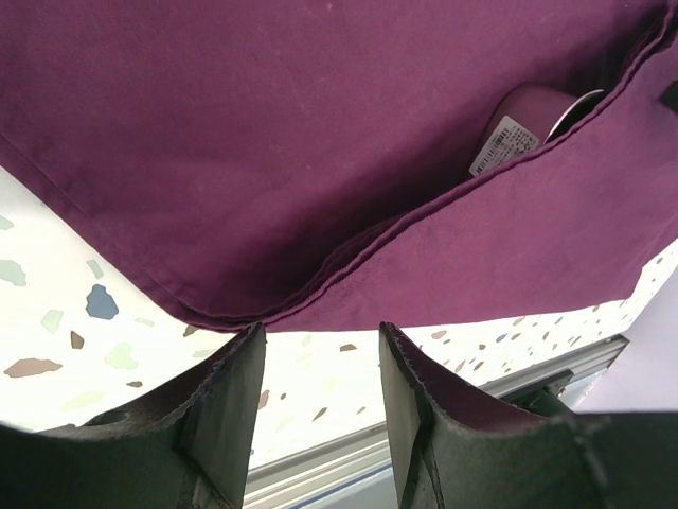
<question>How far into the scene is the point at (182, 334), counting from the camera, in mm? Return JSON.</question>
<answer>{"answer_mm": 225}</answer>
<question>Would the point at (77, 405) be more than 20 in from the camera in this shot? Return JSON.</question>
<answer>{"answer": false}</answer>
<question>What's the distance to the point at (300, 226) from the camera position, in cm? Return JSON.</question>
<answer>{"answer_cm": 22.1}</answer>
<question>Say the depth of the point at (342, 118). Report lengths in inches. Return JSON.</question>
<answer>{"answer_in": 7.8}</answer>
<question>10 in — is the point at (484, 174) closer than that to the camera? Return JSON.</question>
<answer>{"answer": true}</answer>
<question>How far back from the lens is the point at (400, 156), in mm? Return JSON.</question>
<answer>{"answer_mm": 230}</answer>
